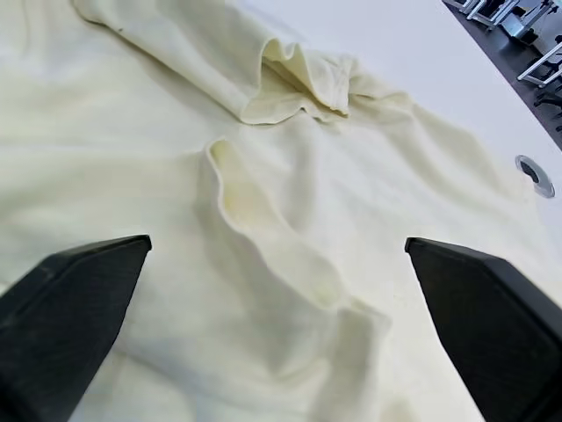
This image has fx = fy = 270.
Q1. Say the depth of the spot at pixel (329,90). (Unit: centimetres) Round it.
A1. 20 centimetres

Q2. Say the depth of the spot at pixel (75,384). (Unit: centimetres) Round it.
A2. 7 centimetres

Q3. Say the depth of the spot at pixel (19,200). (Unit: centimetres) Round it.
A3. 10 centimetres

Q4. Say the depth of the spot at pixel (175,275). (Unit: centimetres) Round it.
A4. 11 centimetres

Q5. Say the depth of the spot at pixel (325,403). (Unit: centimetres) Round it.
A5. 11 centimetres

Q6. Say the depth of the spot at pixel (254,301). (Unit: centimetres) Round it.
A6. 12 centimetres

